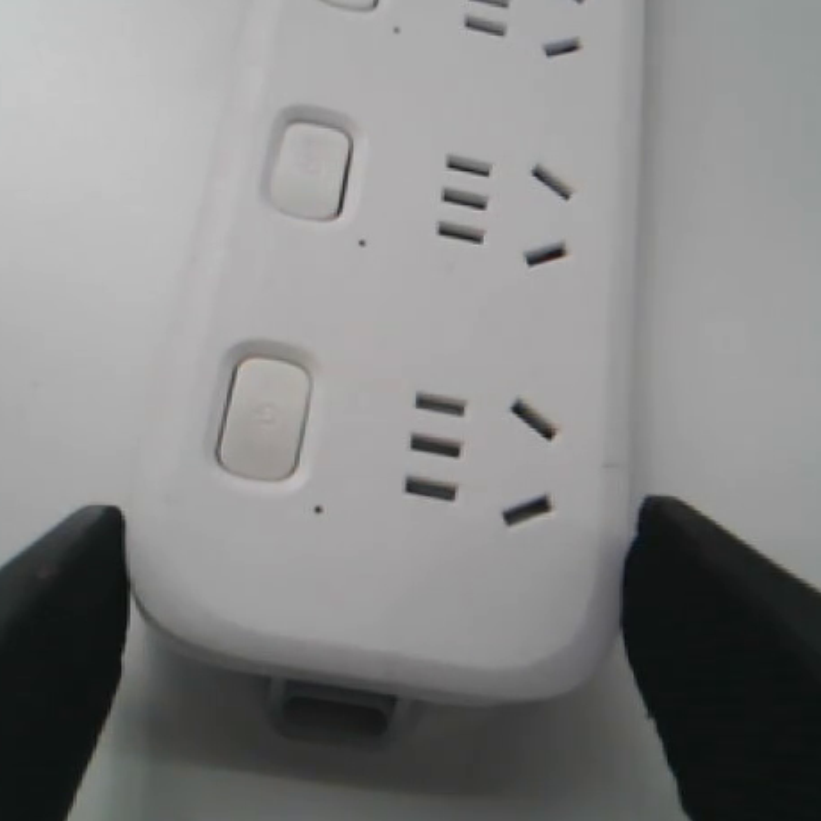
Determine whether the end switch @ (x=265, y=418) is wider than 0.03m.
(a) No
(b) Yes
a
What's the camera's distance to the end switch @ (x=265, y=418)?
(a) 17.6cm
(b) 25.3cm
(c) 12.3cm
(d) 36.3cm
c
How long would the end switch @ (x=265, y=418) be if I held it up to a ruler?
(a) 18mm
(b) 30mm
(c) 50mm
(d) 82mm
a
